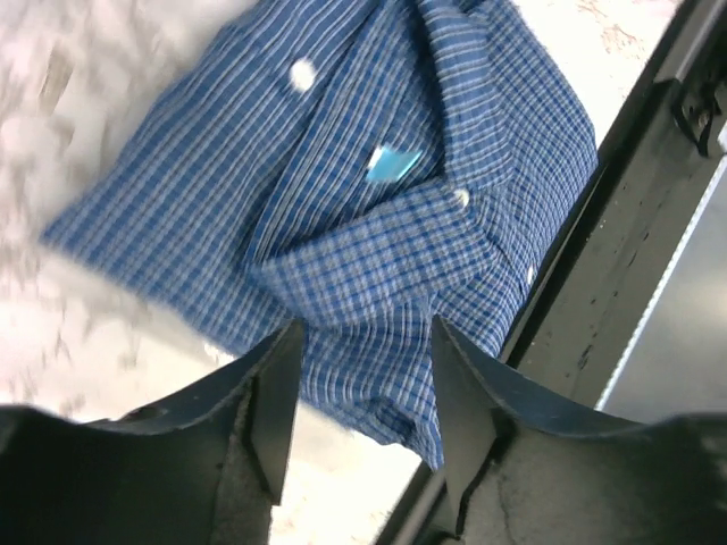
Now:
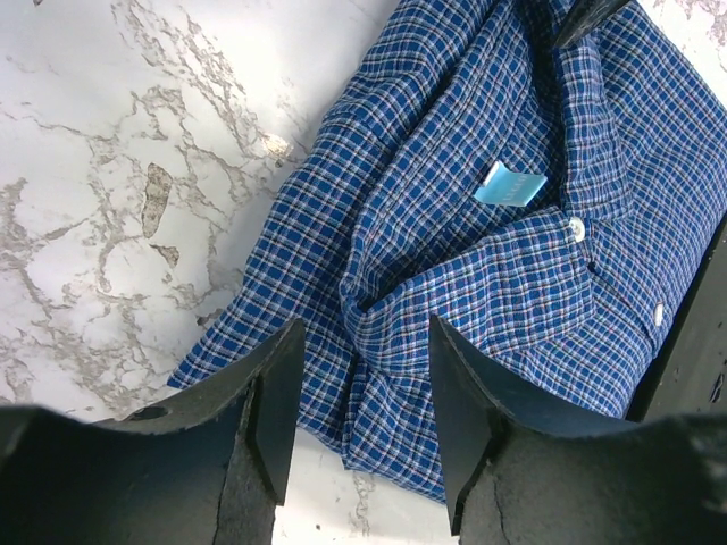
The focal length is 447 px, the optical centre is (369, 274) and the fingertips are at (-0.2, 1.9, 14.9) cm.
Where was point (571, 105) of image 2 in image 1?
[448, 97]
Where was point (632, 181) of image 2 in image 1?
[511, 151]
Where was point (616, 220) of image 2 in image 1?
[496, 188]
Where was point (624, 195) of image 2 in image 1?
[503, 164]
